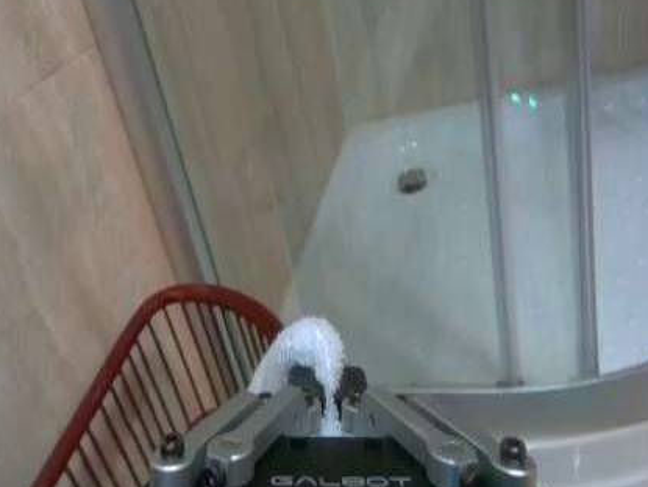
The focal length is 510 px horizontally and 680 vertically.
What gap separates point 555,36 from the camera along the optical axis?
0.392 metres

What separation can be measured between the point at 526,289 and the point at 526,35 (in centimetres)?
17.7

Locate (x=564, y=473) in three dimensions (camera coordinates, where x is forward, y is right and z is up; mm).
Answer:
(530, 241, -173)

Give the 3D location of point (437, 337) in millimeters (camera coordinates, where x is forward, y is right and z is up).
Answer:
(517, 113, -70)

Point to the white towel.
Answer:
(306,350)

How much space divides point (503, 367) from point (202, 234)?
1.040 ft

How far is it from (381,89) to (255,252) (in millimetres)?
185

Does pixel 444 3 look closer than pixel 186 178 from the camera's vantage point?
Yes

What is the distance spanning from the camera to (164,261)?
51.7 cm

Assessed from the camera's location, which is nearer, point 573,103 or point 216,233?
point 573,103

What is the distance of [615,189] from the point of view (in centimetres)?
88.8

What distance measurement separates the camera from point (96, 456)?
1.387 feet

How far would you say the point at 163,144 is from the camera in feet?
1.559

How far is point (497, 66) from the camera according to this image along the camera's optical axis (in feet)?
1.315

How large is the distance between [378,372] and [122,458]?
0.858ft

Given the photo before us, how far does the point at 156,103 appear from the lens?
0.464m

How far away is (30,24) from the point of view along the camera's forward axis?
1.246ft

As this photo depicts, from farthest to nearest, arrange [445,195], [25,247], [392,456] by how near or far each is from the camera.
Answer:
[445,195]
[25,247]
[392,456]

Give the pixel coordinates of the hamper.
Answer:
(130, 431)
